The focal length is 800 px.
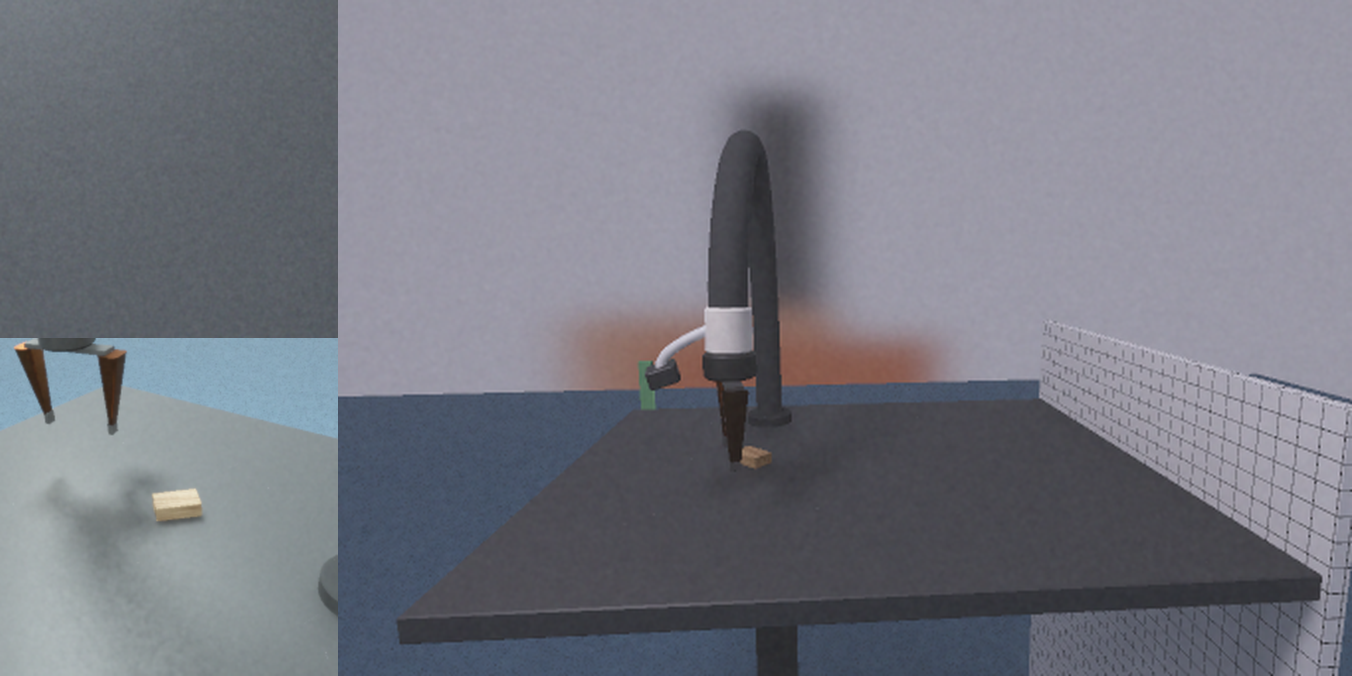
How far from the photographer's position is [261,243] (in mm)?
178

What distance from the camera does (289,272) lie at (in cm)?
17.9

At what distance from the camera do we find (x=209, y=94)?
17.3 centimetres

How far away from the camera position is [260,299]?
0.181 m
